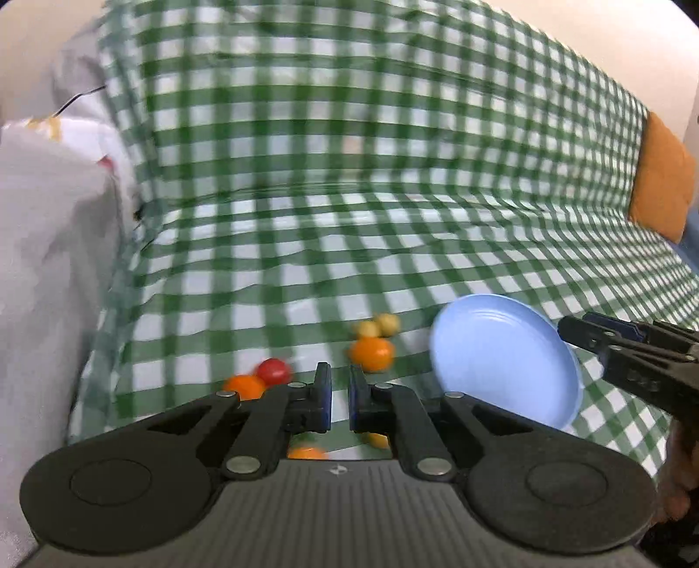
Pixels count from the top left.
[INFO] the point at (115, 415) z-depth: 23.2 centimeters
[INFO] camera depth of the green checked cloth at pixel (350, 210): 51.0 centimeters
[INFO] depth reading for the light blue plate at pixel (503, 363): 33.7 centimeters
